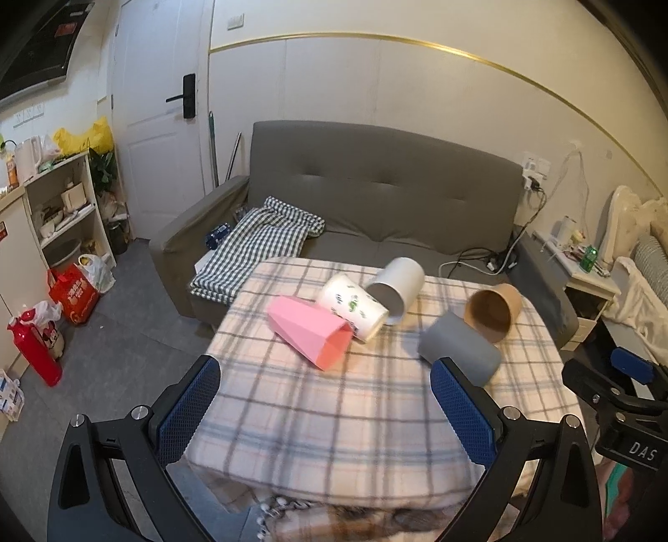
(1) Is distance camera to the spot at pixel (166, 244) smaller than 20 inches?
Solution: no
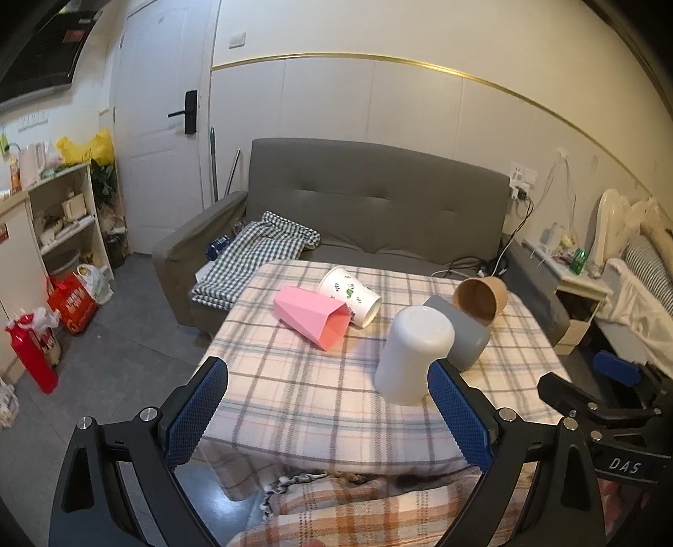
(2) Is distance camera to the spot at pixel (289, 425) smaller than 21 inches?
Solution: yes
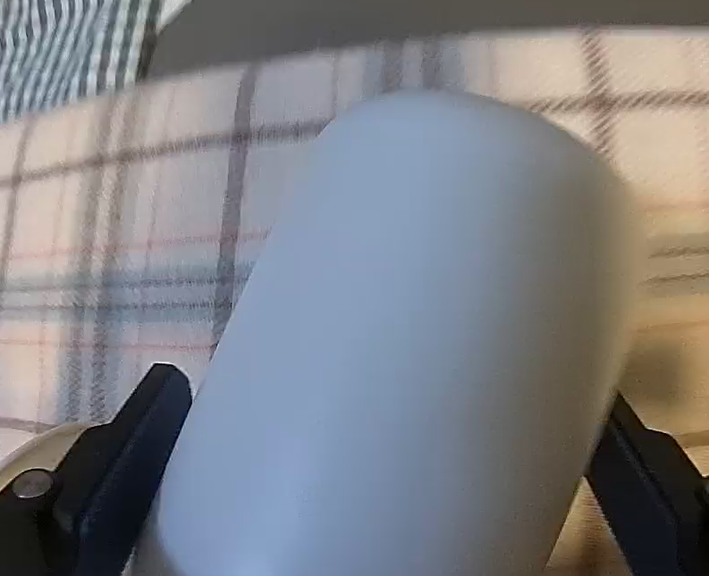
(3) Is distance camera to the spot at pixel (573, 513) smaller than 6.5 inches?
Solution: yes
